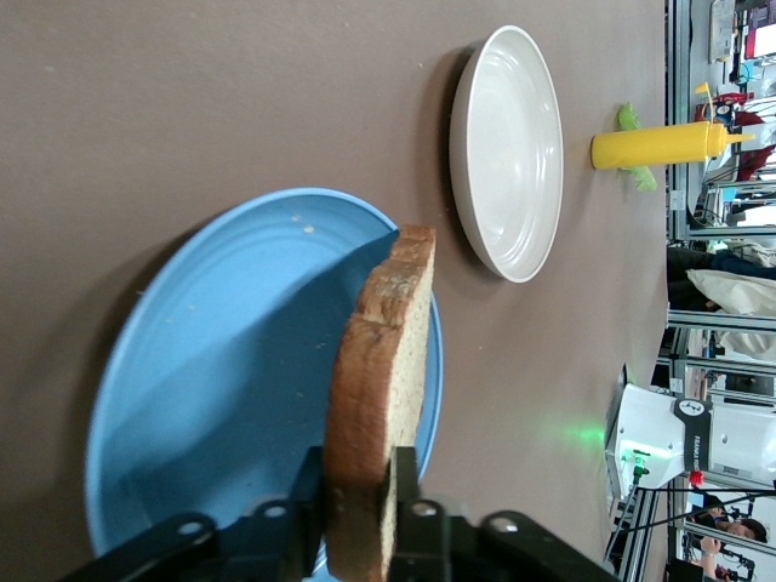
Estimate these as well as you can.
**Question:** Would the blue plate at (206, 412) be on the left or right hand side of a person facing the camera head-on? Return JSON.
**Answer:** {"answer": "right"}

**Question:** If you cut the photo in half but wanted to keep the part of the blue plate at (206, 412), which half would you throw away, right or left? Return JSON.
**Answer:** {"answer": "right"}

